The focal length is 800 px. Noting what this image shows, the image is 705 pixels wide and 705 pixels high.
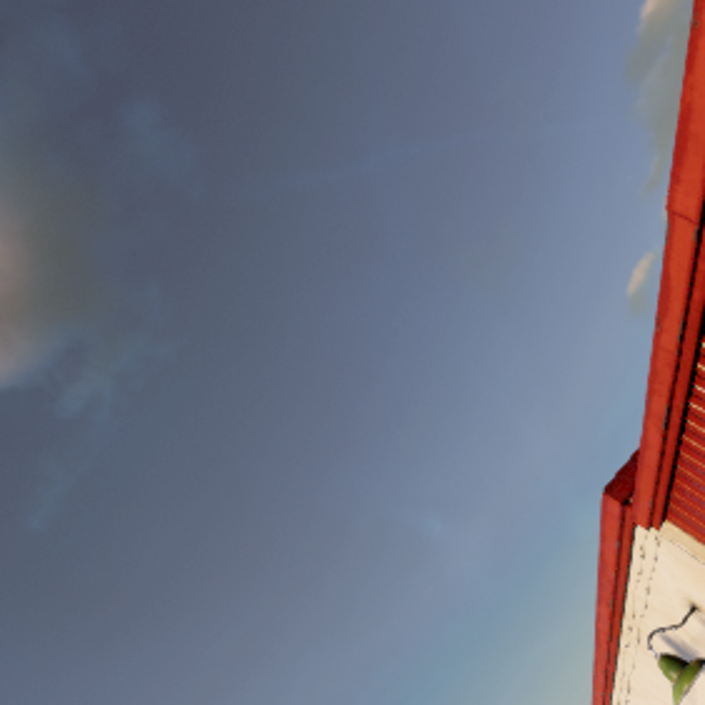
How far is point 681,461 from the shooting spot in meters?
4.58

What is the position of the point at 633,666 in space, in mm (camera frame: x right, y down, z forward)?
(3156, 3407, 8140)

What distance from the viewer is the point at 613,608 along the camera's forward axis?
7140 millimetres

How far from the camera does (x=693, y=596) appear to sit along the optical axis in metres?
5.74

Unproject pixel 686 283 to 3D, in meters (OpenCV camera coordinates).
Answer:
(1.50, -0.29, 3.33)

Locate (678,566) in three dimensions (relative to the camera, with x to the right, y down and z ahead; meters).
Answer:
(2.50, 1.59, 5.57)

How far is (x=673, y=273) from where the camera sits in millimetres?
3350

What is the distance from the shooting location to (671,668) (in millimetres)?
5554

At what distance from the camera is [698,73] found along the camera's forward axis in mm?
2591

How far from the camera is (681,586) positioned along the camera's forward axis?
19.0 feet

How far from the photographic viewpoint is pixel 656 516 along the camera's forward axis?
516cm

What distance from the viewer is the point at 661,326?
12.0 feet
